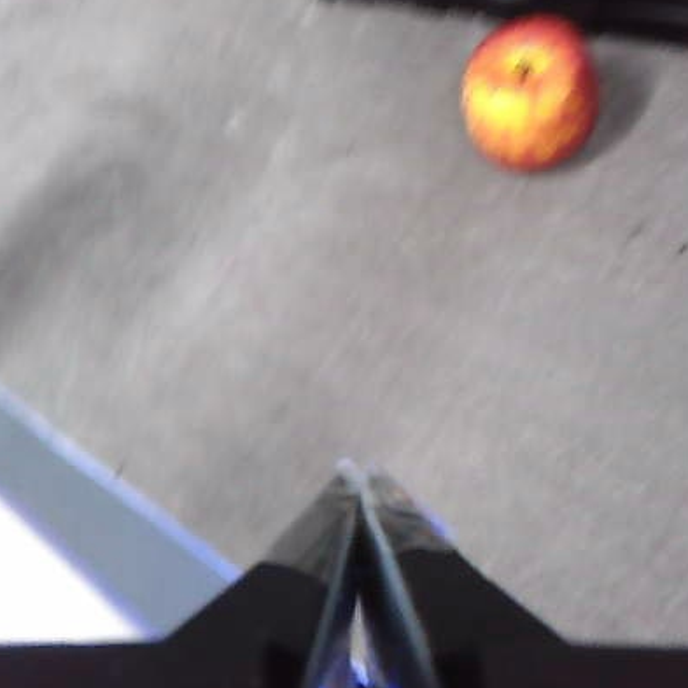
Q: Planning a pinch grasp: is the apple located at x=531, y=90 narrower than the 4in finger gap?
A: yep
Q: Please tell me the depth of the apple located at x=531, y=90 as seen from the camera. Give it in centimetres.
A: About 39.0cm.
